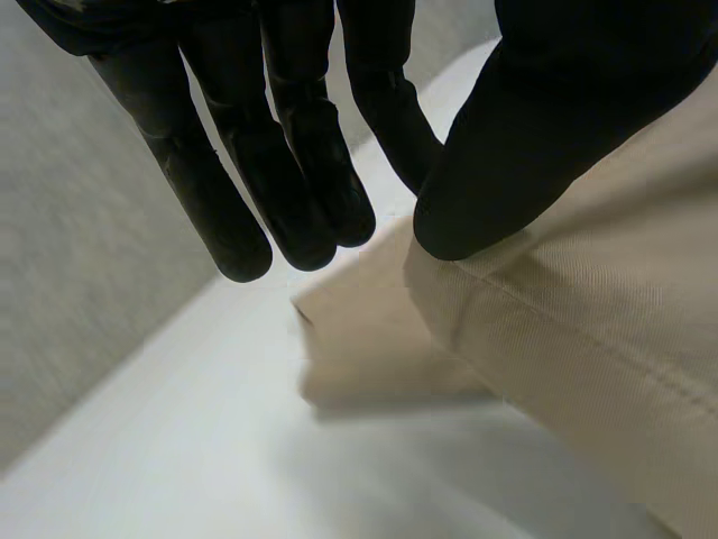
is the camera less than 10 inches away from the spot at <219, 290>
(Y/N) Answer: N
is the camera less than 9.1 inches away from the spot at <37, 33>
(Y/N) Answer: N
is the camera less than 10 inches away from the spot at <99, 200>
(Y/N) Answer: N
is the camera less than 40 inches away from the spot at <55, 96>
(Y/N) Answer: Y
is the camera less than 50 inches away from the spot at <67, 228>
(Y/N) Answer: Y
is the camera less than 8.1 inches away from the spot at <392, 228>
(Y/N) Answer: N
